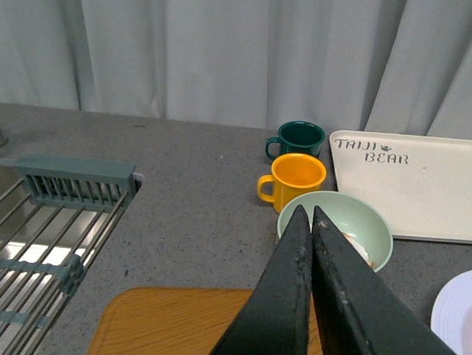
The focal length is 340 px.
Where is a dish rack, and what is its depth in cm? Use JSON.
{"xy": [63, 206], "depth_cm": 57.2}
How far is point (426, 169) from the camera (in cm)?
60.3
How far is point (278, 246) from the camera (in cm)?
8.0
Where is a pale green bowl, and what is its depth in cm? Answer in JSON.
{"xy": [356, 218], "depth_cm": 43.7}
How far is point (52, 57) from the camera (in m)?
0.655
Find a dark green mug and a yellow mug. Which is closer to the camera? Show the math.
Dark green mug: pixel (300, 136), depth ≈ 57.8 cm
Yellow mug: pixel (298, 175), depth ≈ 49.8 cm
Compare the depths: 49.8 < 57.8
Answer: yellow mug
